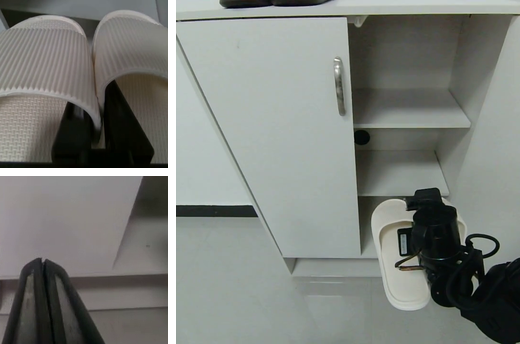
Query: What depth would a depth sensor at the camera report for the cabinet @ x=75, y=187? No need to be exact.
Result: 47 cm
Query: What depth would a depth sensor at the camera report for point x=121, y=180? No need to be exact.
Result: 48 cm
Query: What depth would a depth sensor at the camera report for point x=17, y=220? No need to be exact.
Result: 48 cm
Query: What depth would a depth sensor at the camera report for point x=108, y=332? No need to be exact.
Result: 68 cm
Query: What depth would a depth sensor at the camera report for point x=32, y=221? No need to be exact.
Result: 49 cm
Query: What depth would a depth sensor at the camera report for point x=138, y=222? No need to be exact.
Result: 73 cm
